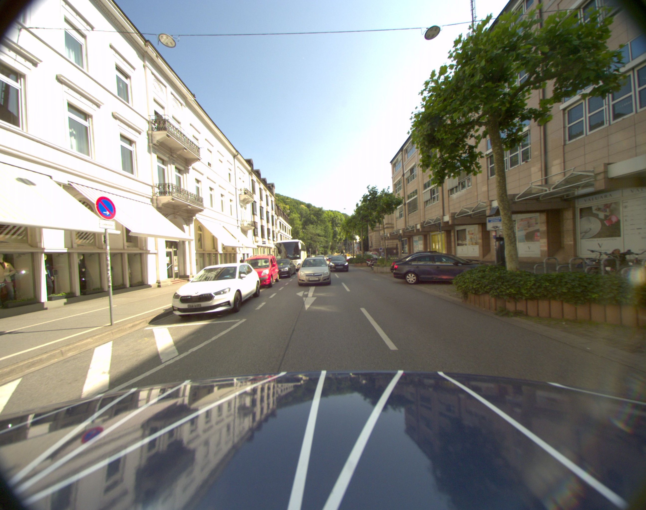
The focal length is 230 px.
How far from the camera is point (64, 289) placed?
931cm

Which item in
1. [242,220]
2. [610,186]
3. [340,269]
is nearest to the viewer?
[610,186]

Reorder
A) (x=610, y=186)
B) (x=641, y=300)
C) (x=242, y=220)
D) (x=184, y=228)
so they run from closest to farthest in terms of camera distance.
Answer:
(x=641, y=300) < (x=610, y=186) < (x=184, y=228) < (x=242, y=220)

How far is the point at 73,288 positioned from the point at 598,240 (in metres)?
23.9

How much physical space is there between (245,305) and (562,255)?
17.2 m

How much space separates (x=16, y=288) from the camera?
8118mm

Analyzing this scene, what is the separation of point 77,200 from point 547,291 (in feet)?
53.6

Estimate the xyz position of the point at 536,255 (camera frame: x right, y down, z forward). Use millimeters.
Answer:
(13406, -109, 14296)

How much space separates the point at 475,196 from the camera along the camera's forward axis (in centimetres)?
1882

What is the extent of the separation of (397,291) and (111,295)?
528 inches

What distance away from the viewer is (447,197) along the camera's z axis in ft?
75.1

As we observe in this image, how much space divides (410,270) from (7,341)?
13.1m

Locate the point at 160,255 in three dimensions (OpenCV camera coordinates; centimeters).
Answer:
(-1016, -11, 1410)

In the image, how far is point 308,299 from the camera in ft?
28.0

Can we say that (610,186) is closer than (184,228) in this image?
Yes

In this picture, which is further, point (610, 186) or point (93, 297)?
point (93, 297)

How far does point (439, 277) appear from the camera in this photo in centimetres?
1023

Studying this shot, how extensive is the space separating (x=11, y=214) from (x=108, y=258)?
6.43 meters

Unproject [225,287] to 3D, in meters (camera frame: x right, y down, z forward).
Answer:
(-2.91, 0.89, 6.66)

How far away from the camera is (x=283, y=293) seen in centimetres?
1062

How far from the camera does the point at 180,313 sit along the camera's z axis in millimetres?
5934

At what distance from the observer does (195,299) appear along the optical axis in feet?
19.4

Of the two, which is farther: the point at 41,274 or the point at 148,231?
the point at 148,231
